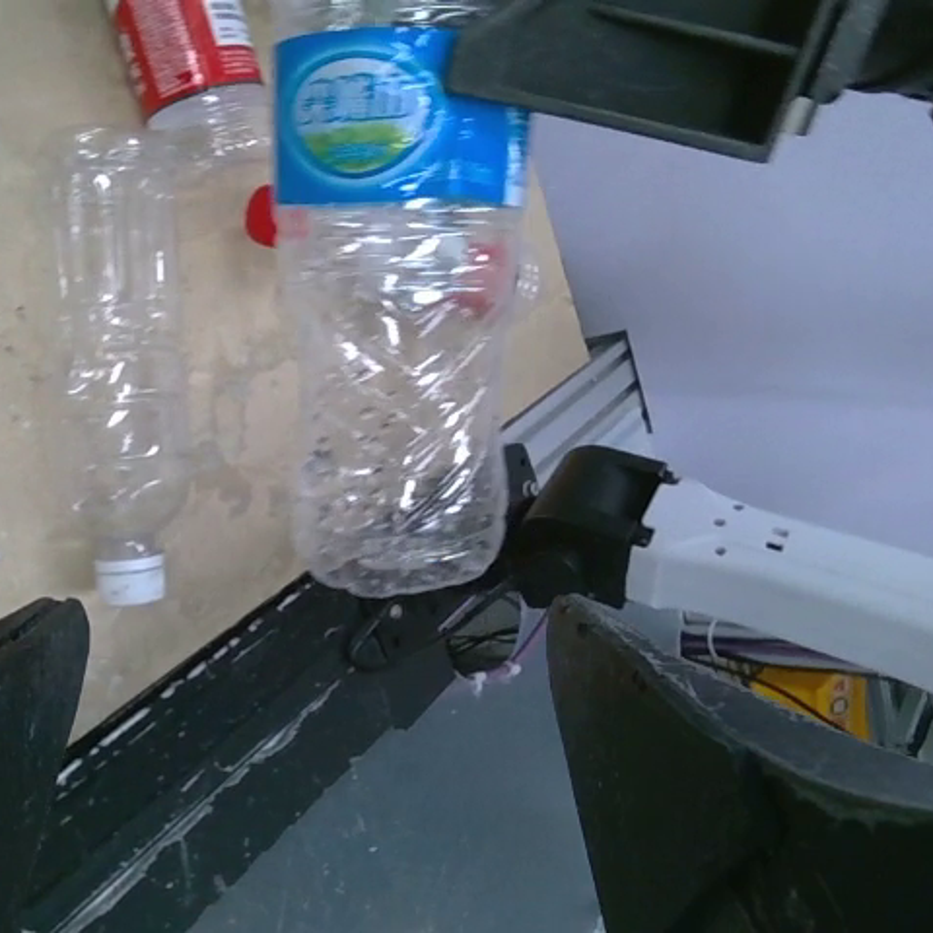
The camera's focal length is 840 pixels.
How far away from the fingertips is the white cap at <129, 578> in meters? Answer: 0.243 m
